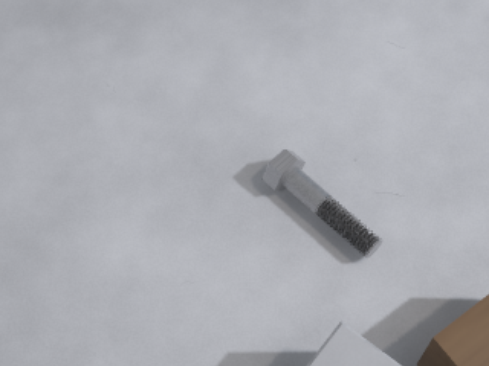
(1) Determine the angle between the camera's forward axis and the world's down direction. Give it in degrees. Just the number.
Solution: 28
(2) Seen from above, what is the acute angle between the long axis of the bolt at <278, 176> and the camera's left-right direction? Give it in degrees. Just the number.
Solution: 46
